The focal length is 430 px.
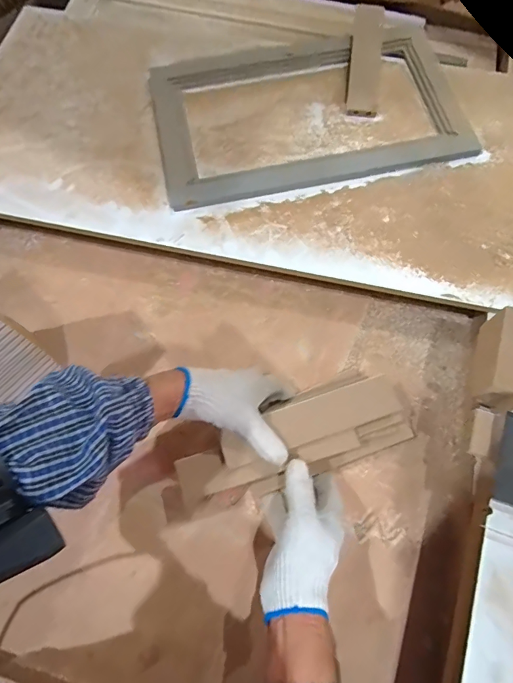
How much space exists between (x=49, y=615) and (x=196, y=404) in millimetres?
297

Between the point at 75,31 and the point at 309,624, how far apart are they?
926 mm

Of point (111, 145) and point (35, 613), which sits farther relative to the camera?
point (111, 145)

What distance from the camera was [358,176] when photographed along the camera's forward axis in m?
0.592

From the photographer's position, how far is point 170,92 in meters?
0.650

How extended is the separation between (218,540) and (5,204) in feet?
1.746

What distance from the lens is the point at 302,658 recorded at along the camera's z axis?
325mm

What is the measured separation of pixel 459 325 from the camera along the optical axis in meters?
0.563

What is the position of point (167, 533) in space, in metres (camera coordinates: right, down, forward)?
(-0.101, 0.219, 0.488)

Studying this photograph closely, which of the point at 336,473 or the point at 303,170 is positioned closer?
the point at 336,473

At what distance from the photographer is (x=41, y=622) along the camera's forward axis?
463mm

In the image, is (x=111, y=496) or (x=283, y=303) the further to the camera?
(x=283, y=303)

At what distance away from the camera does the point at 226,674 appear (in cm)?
43.9

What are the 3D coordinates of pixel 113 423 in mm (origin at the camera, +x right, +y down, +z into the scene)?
(-110, 63, 328)

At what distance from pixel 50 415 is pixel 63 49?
695 millimetres

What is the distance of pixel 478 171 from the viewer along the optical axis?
1.932 ft

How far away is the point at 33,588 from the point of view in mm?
474

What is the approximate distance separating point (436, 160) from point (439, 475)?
42.2cm

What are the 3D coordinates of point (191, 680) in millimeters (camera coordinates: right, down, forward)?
(-67, 350, 442)

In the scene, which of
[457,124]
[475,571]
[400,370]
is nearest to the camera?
[475,571]

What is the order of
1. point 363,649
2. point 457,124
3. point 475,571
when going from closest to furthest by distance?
point 475,571, point 363,649, point 457,124

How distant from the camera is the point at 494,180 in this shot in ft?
1.904

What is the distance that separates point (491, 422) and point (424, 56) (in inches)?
22.87
